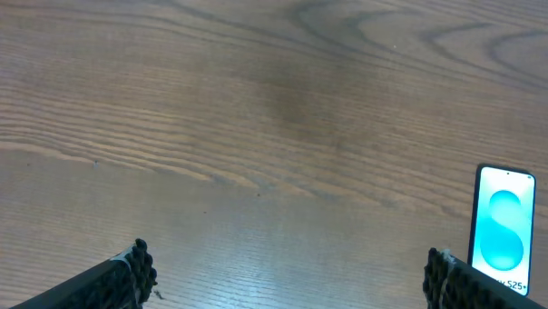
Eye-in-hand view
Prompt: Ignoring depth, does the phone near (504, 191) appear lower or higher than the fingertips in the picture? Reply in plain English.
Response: The phone near (504, 191) is higher in the picture.

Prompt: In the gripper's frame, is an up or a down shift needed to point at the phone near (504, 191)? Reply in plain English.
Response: For pointing at the phone near (504, 191), the required vertical shift in the gripper's own frame is down.

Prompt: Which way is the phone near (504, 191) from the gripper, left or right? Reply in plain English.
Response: The side of the gripper that the phone near (504, 191) is on is the right.

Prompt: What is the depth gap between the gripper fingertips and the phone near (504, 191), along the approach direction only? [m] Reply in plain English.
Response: Only counting the approach direction, the phone near (504, 191) is forward of the fingertip plane by 0.258 metres.

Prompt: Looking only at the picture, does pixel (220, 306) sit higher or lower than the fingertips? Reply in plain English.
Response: In the picture, pixel (220, 306) appears lower than the fingertips.

